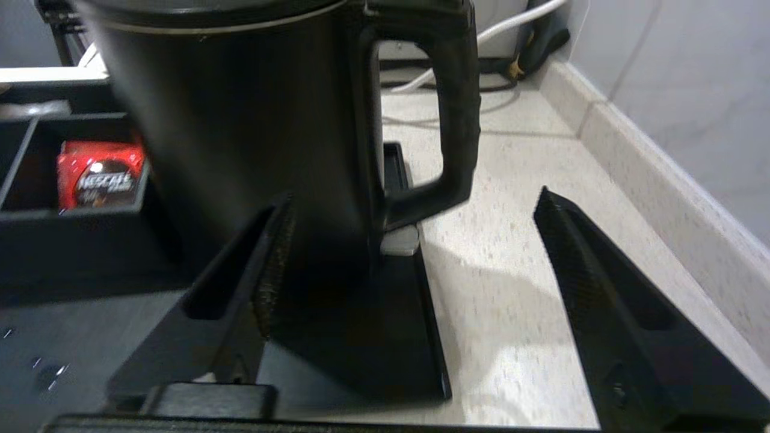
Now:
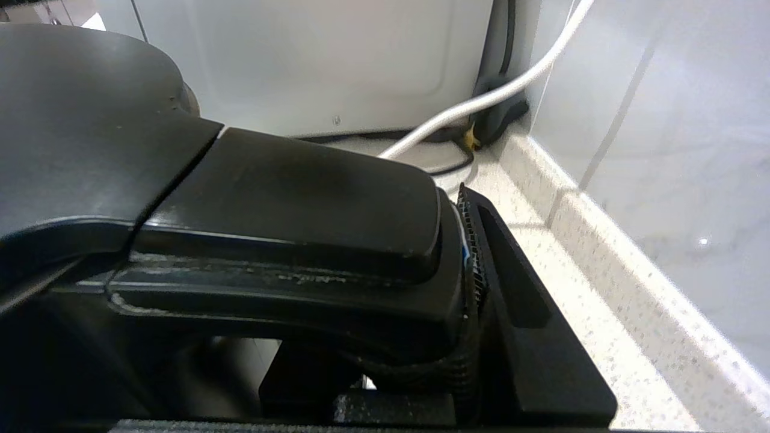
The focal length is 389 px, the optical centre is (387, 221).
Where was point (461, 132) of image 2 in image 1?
[506, 63]
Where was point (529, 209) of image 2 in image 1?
[563, 124]
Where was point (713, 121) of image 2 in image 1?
[719, 20]
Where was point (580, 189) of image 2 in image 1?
[608, 100]
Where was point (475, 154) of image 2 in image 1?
[518, 82]
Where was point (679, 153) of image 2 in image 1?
[691, 52]
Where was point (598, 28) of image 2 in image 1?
out of view
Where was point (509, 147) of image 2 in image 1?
[549, 74]
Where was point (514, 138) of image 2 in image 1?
[554, 65]
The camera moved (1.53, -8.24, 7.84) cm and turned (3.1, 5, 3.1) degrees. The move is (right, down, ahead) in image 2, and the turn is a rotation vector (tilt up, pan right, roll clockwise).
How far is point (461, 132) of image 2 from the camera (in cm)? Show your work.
Match in image 1: (506, 63)
Lens distortion: small
Without the rotation = (506, 63) rotated by (-3.1, -5, -3.1) degrees = (460, 85)
Parallax in y = 85 - 132 = -47 px
Pixels from centre = 85 - 221 = -136 px
Depth = (focal length · move down - pixels from centre · move ahead) / parallax = (389 · (-8.24) - (-136) · 7.84) / (-47) = (-3205.36 - (-1066.24)) / (-47) = -2139.12 / (-47) = 45.5 cm
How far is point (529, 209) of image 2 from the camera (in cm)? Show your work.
Match in image 1: (563, 124)
Lens distortion: small
Without the rotation = (563, 124) rotated by (-3.1, -5, -3.1) degrees = (517, 141)
Parallax in y = 141 - 209 = -68 px
Pixels from centre = 141 - 221 = -80 px
Depth = (focal length · move down - pixels from centre · move ahead) / parallax = (389 · (-8.24) - (-80) · 7.84) / (-68) = (-3205.36 - (-627.2)) / (-68) = -2578.16 / (-68) = 37.9 cm
